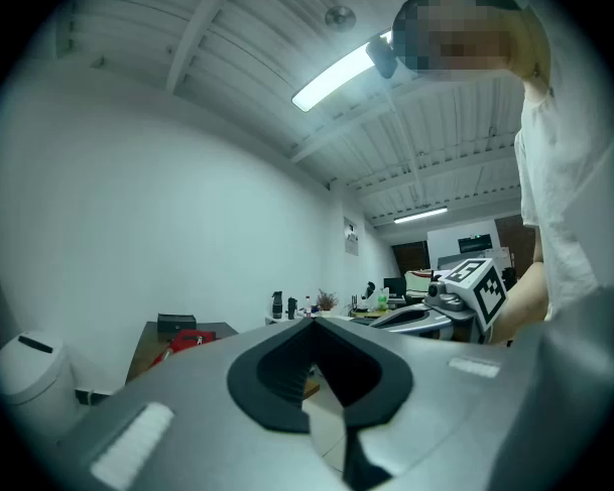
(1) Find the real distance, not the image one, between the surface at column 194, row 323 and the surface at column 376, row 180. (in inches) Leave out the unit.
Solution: 121.4
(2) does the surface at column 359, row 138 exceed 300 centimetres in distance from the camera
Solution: No
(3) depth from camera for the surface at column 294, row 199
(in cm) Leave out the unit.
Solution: 187.9
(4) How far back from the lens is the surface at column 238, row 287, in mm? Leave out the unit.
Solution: 1199
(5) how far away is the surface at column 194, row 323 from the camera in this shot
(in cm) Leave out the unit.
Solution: 75.5
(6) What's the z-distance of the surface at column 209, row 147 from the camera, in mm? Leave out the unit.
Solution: 1134
